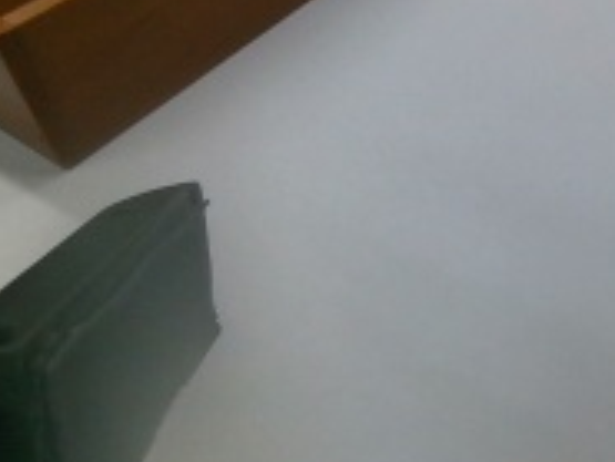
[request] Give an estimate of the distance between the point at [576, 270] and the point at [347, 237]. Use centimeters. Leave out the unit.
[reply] 6.4
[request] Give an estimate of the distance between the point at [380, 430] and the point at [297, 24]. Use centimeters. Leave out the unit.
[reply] 16.5
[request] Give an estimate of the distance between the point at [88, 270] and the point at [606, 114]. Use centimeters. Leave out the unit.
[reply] 19.0
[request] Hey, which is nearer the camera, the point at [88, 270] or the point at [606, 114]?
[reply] point at [88, 270]
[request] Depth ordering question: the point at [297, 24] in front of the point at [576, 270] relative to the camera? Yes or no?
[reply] No.
